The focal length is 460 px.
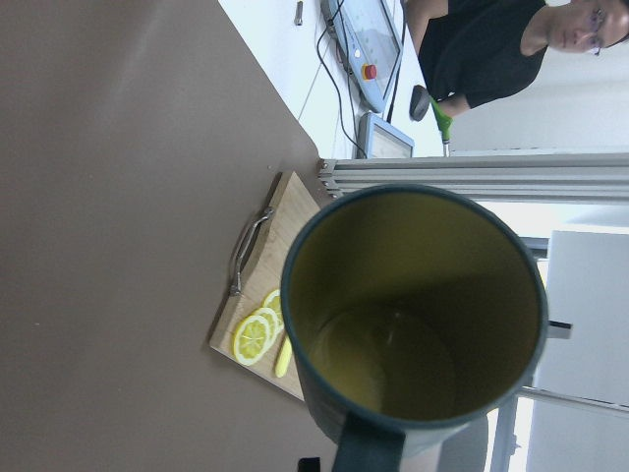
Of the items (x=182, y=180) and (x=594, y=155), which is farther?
(x=594, y=155)

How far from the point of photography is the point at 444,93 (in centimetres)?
173.2

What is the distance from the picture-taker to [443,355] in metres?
0.185

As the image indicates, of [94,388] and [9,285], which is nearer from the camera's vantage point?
[9,285]

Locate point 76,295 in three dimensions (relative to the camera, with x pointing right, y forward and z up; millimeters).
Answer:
(-186, 357, -44)

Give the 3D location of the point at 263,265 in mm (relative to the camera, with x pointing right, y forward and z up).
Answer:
(-61, 541, -31)

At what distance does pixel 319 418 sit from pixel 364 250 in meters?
0.058

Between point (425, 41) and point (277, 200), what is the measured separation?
1290 mm

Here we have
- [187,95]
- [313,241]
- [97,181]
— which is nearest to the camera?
[313,241]

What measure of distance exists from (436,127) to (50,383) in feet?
4.673

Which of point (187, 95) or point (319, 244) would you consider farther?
point (187, 95)

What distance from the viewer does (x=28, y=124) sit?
0.318m

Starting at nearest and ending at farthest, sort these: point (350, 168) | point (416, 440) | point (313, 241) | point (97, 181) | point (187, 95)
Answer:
1. point (416, 440)
2. point (313, 241)
3. point (97, 181)
4. point (187, 95)
5. point (350, 168)

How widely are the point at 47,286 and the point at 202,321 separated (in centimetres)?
17.3

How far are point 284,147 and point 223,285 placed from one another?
198 millimetres

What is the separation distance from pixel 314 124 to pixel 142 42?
47.8cm

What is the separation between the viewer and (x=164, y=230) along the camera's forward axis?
1.407ft

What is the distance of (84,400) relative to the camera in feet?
1.210

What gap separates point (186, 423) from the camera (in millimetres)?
471

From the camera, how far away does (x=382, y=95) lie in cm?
103.8

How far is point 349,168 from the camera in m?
0.642

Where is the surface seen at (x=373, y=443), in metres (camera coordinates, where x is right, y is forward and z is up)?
(0.014, 0.106, -0.047)

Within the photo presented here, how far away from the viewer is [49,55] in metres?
0.326
